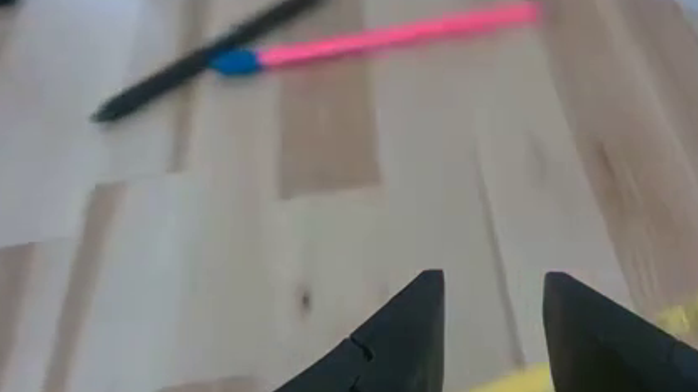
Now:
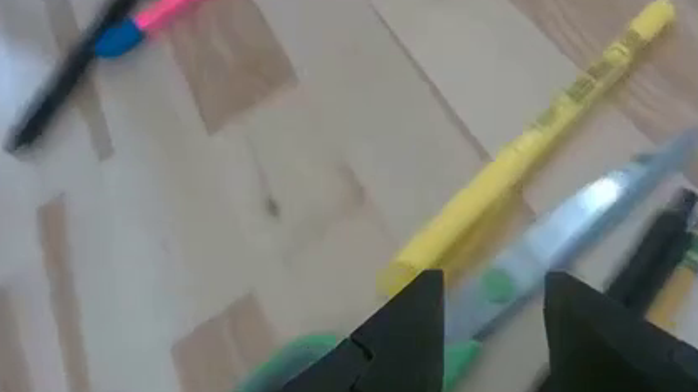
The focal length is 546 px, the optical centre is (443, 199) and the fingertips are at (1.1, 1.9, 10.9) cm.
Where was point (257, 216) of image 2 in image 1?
[287, 301]
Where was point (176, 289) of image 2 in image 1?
[183, 335]
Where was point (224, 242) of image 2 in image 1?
[246, 311]
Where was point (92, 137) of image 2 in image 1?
[175, 142]
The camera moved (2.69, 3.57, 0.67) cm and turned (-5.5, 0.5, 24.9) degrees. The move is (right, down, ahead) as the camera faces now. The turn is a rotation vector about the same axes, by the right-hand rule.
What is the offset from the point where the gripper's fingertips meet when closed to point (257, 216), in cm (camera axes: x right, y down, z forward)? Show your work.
In image 1: (287, 301)
Lens distortion: small
Without the rotation = (287, 301) rotated by (5.5, -0.5, -24.9) degrees = (330, 305)
Disparity in y = 305 - 216 = 89 px
Pixels from centre = 305 - 199 = 106 px
Depth = (focal length * move down - pixels from centre * move ahead) / disparity = (546 * 3.57 - 106 * 0.67) / 89 = (1949.22 - 71.02) / 89 = 1878.2 / 89 = 21.1 cm
Right of the camera = (x - centre x) * depth / focal length = (257 - 443) * 21.1 / 546 = -7.2 cm
Down from the camera = (y - centre y) * depth / focal length = (216 - 199) * 21.1 / 546 = 0.7 cm
Offset = (right, down, depth) - fingertips = (-7.2, 0.7, 21.1) - (1.1, 1.9, 10.9) = (-8.3, -1.2, 10.2) cm
Between the fingers? no
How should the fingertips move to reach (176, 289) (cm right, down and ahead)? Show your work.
In image 1: (183, 335)
Lens distortion: small
Without the rotation = (183, 335) rotated by (5.5, -0.5, -24.9) degrees = (253, 377)
Disparity in y = 377 - 289 = 88 px
Pixels from centre = 377 - 199 = 178 px
Depth = (focal length * move down - pixels from centre * move ahead) / disparity = (546 * 3.57 - 178 * 0.67) / 88 = (1949.22 - 119.26) / 88 = 1829.96 / 88 = 20.8 cm
Right of the camera = (x - centre x) * depth / focal length = (176 - 443) * 20.8 / 546 = -10.2 cm
Down from the camera = (y - centre y) * depth / focal length = (289 - 199) * 20.8 / 546 = 3.4 cm
Offset = (right, down, depth) - fingertips = (-10.2, 3.4, 20.8) - (1.1, 1.9, 10.9) = (-11.3, 1.5, 9.9) cm
Between the fingers? no
